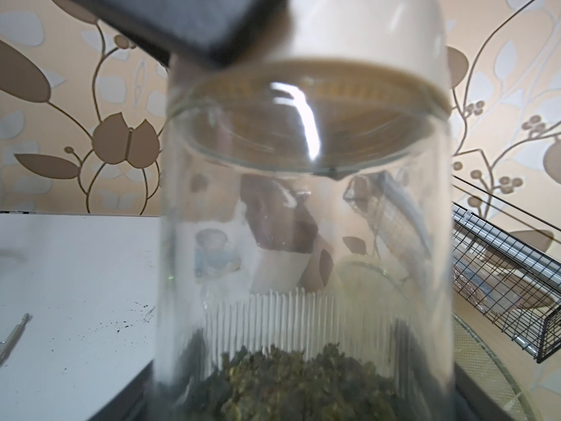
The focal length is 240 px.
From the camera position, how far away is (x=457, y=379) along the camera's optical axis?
64 millimetres

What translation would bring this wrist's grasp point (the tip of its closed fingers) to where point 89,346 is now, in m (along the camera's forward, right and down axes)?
(0.324, -0.325, 0.164)

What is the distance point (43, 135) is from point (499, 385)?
981 millimetres

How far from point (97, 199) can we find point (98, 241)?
188mm

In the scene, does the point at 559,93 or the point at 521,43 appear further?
the point at 521,43

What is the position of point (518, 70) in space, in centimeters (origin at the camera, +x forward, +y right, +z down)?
(42.4, 46.2, -25.3)

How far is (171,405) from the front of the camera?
7.9 cm

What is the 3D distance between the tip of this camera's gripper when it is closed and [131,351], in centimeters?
46.6

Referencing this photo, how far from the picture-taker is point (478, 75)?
474 millimetres

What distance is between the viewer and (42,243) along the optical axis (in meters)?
0.559

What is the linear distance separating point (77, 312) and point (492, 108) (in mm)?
885

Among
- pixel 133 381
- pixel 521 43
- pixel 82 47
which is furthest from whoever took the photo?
pixel 82 47

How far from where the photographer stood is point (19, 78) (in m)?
0.549

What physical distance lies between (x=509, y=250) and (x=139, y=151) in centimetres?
92.8

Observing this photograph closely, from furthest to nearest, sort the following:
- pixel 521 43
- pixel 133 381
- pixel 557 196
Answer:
pixel 521 43 > pixel 557 196 > pixel 133 381

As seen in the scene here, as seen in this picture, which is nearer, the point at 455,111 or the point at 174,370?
the point at 174,370

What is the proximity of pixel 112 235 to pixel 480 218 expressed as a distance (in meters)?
0.861

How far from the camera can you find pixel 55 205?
0.697 metres

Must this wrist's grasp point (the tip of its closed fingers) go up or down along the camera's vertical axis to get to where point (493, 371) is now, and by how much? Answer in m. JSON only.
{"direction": "down", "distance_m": 0.144}

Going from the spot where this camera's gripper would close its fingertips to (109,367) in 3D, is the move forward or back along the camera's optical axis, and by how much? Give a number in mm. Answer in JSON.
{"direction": "forward", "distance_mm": 308}

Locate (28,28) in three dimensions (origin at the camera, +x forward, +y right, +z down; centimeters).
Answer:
(51.8, -52.3, -35.2)

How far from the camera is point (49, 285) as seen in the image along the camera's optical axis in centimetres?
48.5

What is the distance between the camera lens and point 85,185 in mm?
707

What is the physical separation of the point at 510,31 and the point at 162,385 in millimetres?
724

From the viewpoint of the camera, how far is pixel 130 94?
0.648m

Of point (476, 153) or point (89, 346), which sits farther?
point (476, 153)

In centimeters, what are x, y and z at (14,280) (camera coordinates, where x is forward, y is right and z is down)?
(47.2, -49.1, 12.1)
